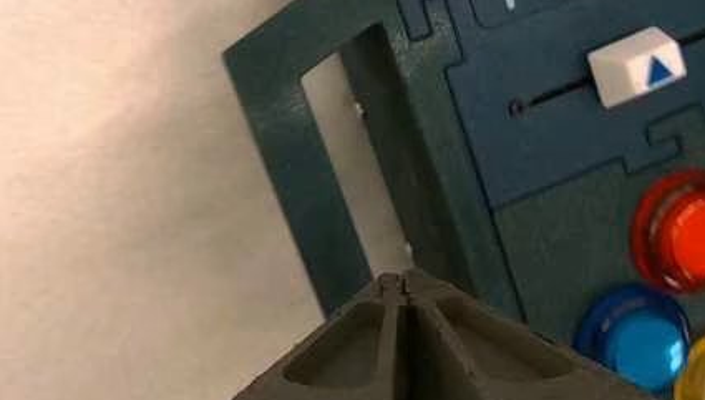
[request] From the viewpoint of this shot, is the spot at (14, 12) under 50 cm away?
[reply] yes
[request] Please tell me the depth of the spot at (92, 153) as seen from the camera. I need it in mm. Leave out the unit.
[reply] 243
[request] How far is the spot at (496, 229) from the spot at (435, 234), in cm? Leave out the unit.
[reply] 2.4
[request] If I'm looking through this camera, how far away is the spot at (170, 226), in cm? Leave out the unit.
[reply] 25.3
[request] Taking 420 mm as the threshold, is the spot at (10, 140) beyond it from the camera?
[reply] no
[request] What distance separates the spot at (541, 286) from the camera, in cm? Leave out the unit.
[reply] 18.8
